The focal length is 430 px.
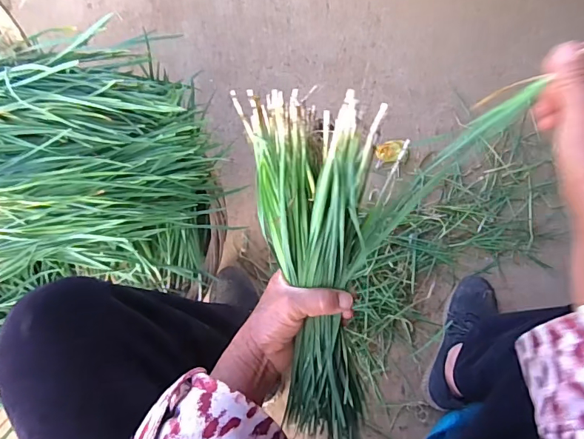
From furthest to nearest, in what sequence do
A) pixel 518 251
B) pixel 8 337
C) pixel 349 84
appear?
1. pixel 349 84
2. pixel 518 251
3. pixel 8 337

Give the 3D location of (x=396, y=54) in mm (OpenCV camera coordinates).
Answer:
(243, -382, 1000)

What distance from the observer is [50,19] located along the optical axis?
40.25 inches

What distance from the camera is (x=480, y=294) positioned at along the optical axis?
2.547 feet

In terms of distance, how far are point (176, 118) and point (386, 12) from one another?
24.57 inches

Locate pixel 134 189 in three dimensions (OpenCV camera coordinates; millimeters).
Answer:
(-228, -43, 641)

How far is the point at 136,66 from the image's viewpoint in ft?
2.31

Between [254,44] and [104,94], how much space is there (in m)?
0.46

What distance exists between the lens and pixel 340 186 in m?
0.37

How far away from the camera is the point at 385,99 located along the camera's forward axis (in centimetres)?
96.6

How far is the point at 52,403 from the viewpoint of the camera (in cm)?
35.3

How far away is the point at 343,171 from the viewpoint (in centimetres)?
36.8

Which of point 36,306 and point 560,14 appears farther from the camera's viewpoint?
point 560,14

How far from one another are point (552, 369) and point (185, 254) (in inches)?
20.22

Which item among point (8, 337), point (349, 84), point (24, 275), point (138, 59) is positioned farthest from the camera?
point (349, 84)

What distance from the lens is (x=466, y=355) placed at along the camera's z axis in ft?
2.07

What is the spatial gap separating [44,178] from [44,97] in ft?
0.41

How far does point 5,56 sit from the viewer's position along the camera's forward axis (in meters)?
0.68

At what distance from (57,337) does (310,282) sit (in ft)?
0.72

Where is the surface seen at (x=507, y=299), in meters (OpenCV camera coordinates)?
(0.428, 0.159, 0.824)

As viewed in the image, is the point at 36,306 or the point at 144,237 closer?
the point at 36,306

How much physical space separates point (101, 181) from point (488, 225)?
71.2 centimetres

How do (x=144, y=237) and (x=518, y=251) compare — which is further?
(x=518, y=251)
